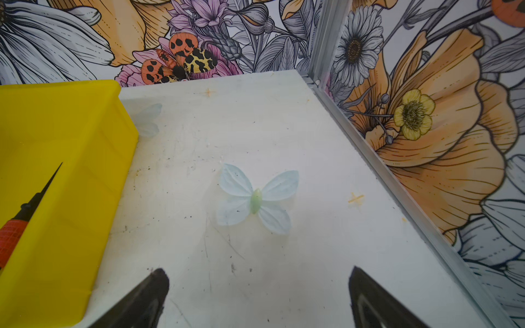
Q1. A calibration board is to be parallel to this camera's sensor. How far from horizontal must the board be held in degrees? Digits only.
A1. 40

